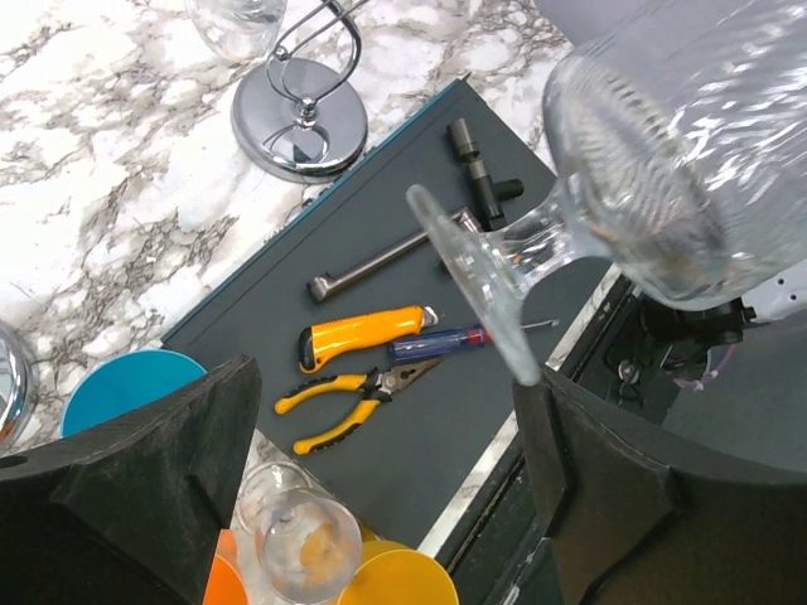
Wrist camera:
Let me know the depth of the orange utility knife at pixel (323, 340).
17.1 in.
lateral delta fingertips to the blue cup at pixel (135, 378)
Left by 6.4 in.
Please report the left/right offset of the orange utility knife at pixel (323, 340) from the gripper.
Left by 2.6 in.
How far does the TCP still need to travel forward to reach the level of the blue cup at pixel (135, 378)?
3.2 in.
